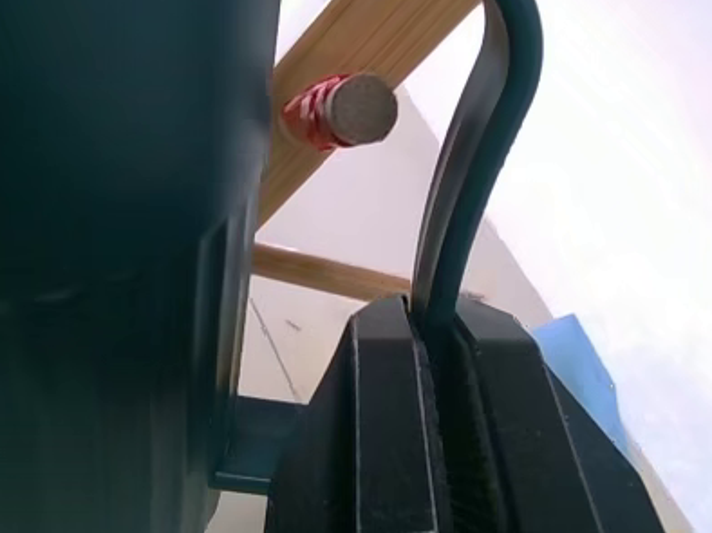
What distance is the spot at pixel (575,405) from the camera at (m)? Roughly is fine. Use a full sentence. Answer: Looking through the camera, the spot at pixel (575,405) is about 0.07 metres away.
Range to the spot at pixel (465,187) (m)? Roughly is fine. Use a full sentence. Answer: Relative to the camera, the spot at pixel (465,187) sits at a depth of 0.08 metres.
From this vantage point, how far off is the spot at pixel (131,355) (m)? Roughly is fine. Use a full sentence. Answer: Seen from the camera, the spot at pixel (131,355) lies at a depth of 0.08 metres.
